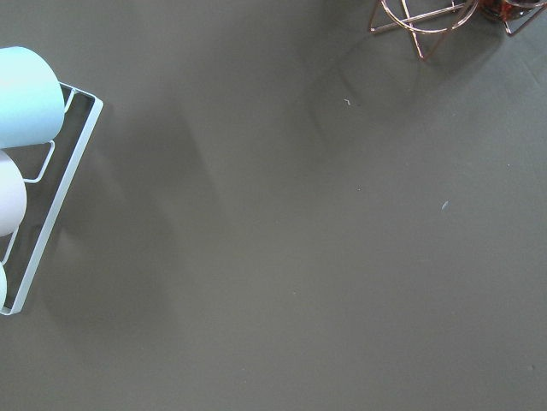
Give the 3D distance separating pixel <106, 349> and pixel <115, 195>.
Around 0.150 m.

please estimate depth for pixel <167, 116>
It's 0.400 m away.

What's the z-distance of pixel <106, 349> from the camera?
Estimated at 0.386 m.

